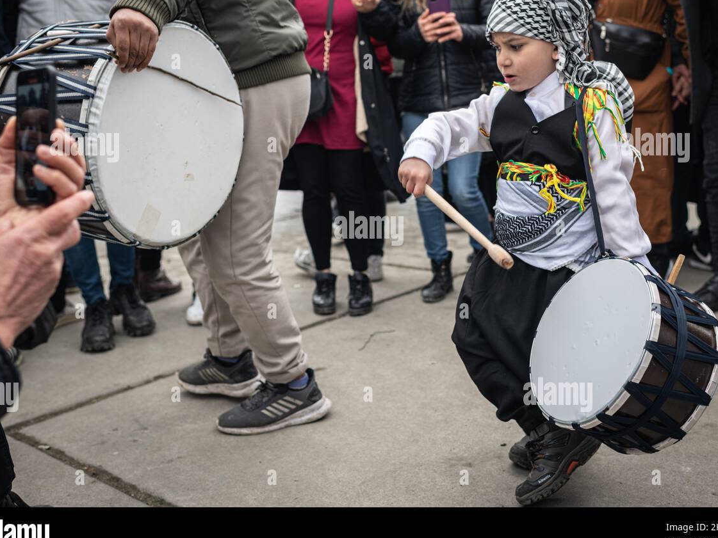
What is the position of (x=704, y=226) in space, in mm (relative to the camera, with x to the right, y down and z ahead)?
(1962, -240, 4661)

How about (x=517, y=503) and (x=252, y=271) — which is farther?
(x=252, y=271)

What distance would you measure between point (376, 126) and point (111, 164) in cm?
216

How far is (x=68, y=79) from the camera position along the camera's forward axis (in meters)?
2.08

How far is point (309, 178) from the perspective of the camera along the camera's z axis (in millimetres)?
4111

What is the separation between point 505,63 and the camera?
2297 mm

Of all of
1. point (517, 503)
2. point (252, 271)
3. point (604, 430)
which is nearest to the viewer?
point (604, 430)

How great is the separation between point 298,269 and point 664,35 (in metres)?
2.46

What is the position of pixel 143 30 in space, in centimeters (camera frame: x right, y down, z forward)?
(-55, -61, 212)

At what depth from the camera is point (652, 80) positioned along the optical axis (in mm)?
3884

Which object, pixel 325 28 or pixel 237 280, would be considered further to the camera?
pixel 325 28

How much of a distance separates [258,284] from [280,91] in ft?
2.08

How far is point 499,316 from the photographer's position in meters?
2.30

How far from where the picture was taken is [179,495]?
2.41m

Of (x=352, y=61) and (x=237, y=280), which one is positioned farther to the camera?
(x=352, y=61)

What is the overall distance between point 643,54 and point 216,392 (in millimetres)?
2473

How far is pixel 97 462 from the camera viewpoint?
2.66m

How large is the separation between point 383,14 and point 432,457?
2313 millimetres

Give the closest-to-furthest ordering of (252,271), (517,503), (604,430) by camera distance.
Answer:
1. (604,430)
2. (517,503)
3. (252,271)

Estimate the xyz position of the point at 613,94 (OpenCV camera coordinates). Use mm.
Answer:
(691, -475, 2226)

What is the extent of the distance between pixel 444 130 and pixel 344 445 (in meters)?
1.08

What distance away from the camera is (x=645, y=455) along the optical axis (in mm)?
2478

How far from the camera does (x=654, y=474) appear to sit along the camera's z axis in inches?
93.0
